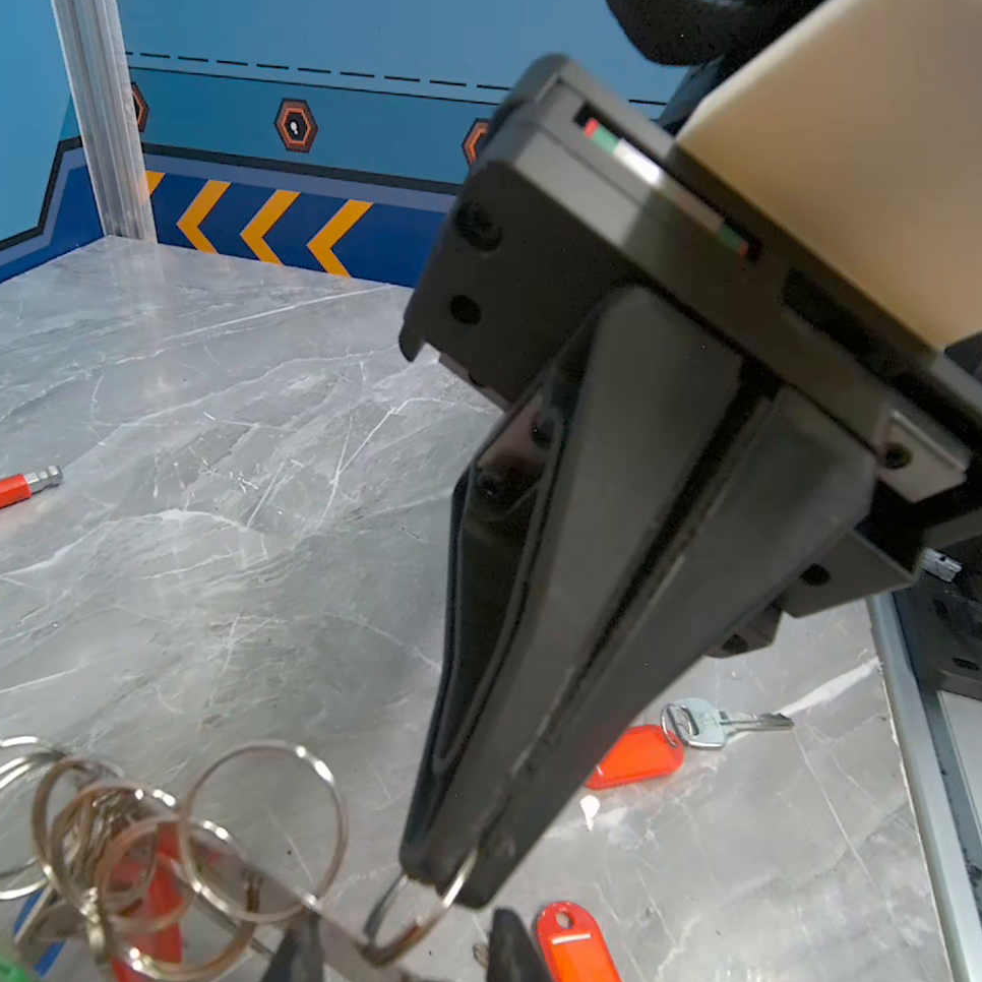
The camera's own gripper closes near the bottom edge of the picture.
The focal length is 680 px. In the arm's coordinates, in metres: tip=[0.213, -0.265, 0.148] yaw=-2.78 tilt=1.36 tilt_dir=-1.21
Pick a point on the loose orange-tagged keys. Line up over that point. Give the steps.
Loose orange-tagged keys: at (590, 981)
Going straight down, the gripper lands: below the picture
Offset right in the picture ~ 0.064 m
Offset up in the picture ~ 0.047 m
Picture right, in the arm's axes = (cos(yaw), sin(yaw)) = (cos(-2.78), sin(-2.78)) = (-0.935, -0.354)
Picture up, in the arm's axes = (-sin(yaw), cos(yaw)) = (0.354, -0.935)
Move = offset right * picture right + offset up * picture up = 0.064 * (-0.935, -0.354) + 0.047 * (0.354, -0.935) = (-0.043, -0.067) m
New position = tip + move = (0.213, -0.265) + (-0.043, -0.067) = (0.170, -0.332) m
Length of the move = sqrt((-0.043)**2 + (-0.067)**2) = 0.080 m
Lined up to begin with (within 0.02 m)? 0.080 >= 0.02, so no
